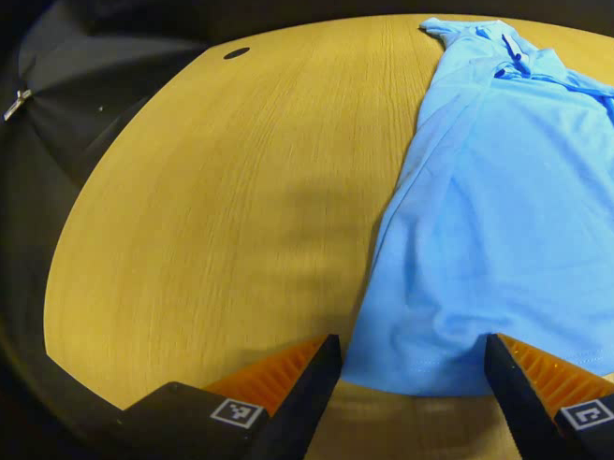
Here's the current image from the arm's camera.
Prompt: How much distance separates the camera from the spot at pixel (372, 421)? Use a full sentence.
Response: The distance from the camera to the spot at pixel (372, 421) is 11.8cm.

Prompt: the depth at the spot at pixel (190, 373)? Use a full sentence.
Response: The estimated depth of the spot at pixel (190, 373) from the camera is 16.4cm.

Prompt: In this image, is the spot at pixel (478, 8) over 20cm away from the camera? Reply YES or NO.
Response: YES.

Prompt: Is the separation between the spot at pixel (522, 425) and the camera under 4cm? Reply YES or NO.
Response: NO.

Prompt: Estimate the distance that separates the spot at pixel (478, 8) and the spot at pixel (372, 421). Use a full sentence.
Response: The distance of the spot at pixel (478, 8) from the spot at pixel (372, 421) is about 73.6cm.

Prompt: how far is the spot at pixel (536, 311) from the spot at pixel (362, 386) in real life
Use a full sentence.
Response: The vector from the spot at pixel (362, 386) to the spot at pixel (536, 311) has a length of 9.9cm.

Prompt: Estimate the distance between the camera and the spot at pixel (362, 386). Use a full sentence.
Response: Along the camera's viewing axis, the spot at pixel (362, 386) is 13.0cm out.

